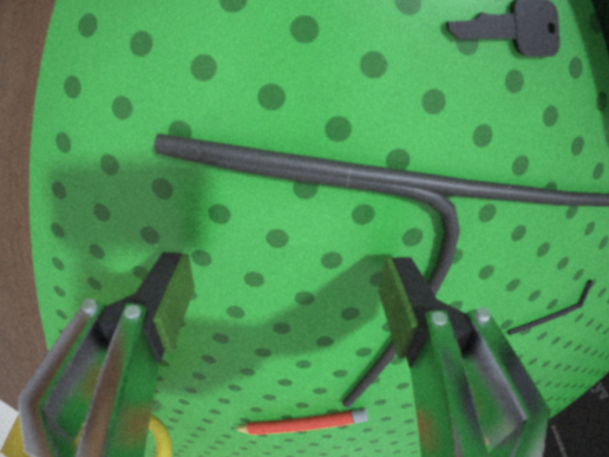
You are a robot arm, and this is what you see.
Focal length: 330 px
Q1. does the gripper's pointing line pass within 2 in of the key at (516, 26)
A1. No.

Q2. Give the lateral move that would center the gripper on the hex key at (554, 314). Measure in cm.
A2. Around 15.4 cm to the right.

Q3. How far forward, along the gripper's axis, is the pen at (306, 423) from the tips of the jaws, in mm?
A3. 6 mm ahead.

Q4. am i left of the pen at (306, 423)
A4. Yes.

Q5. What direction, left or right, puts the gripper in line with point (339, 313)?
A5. Right for point (339, 313).

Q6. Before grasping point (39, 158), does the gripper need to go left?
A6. Yes.

